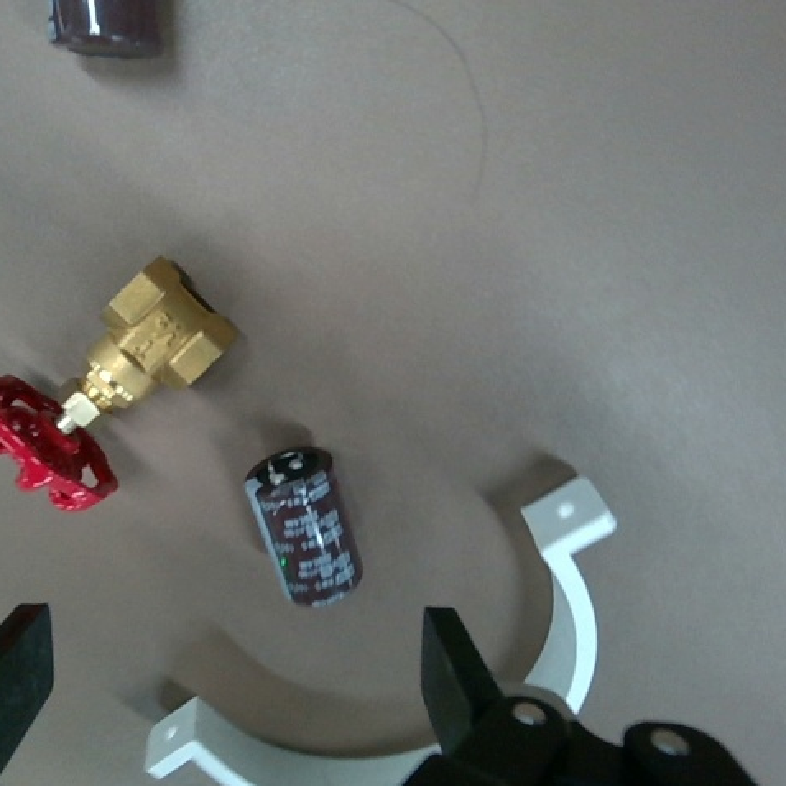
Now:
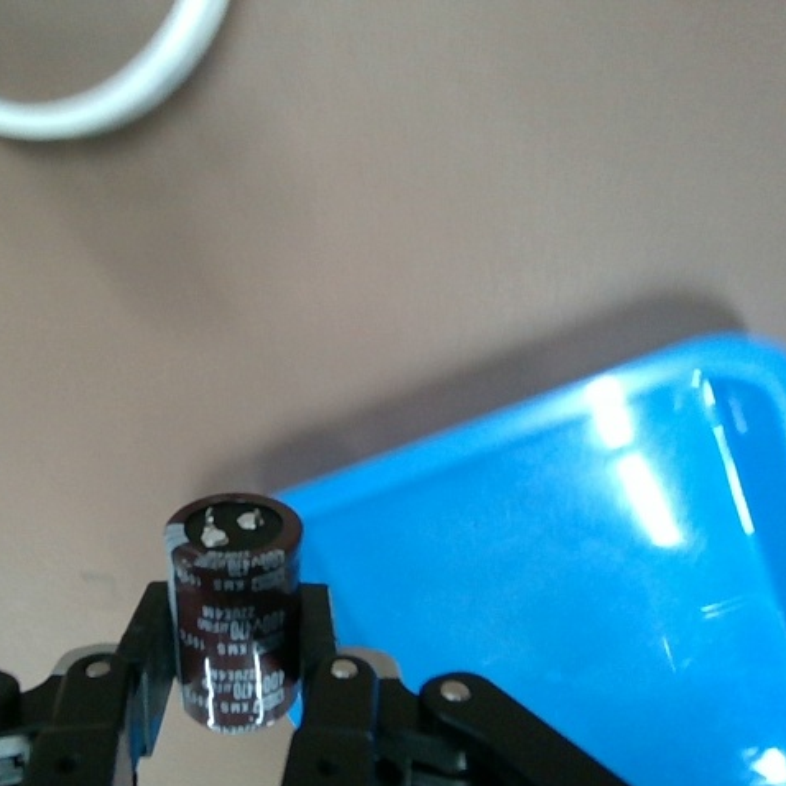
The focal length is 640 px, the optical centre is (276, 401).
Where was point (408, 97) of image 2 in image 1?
[749, 670]
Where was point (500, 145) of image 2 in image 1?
out of view
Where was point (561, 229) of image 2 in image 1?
out of view
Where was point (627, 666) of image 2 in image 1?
out of view
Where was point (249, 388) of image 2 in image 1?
out of view
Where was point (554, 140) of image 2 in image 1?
out of view
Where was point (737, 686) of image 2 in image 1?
out of view
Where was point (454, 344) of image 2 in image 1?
out of view
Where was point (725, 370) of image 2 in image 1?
out of view
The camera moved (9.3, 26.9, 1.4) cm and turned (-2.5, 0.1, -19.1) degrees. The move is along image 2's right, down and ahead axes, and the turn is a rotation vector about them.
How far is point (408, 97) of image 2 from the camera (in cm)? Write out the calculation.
Same point in image 1: (749, 670)
Lens distortion: small
With the camera's turn undone = (749, 670) rotated by (2.5, -0.1, 19.1) degrees = (630, 773)
Parallax in y = 773 - 97 = 676 px
Pixels from centre = 773 - 401 = 372 px
Depth = (focal length * move down - pixels from centre * move ahead) / parallax = (640 * 26.9 - 372 * 1.4) / 676 = (17216 - 520.8) / 676 = 16695.2 / 676 = 24.7 cm
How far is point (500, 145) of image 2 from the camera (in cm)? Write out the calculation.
Same point in image 1: out of view, so can't triangulate
Depth ≈ 24.6 cm
